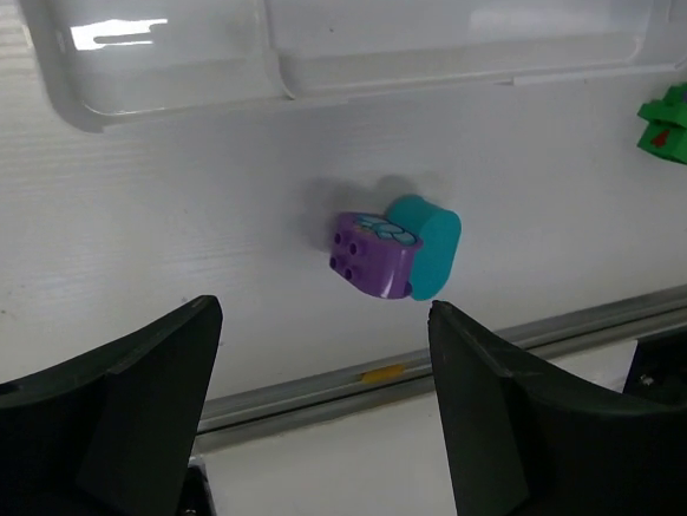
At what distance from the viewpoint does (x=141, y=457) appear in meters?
0.09

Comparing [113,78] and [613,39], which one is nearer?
[113,78]

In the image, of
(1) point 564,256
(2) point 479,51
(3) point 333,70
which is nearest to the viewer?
(3) point 333,70

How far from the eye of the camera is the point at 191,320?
12.3cm

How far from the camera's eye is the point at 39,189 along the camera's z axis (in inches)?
9.57

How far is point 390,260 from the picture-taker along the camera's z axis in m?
0.26

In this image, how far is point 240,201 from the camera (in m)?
0.28

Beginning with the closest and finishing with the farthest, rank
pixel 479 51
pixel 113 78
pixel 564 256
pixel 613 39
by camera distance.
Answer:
1. pixel 113 78
2. pixel 479 51
3. pixel 613 39
4. pixel 564 256

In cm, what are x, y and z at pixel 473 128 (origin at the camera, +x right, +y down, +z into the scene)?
(8.6, -8.6, 30.7)

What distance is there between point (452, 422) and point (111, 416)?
7.9cm

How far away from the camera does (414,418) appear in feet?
1.30

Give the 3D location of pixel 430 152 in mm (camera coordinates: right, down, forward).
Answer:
(57, -69, 305)

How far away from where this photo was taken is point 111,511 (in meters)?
0.08

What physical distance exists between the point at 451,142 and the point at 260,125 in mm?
126

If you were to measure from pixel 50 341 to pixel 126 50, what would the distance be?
178mm

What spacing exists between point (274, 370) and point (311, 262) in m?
0.09

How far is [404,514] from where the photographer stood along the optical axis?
451mm

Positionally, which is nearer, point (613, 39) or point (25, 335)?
point (25, 335)

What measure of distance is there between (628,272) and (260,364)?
331 millimetres

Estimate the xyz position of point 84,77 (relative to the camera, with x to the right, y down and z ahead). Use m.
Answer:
(-0.129, -0.090, 0.228)

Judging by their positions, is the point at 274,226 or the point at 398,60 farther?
the point at 274,226

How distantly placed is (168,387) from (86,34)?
19.7 centimetres

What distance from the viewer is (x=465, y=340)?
10.5cm
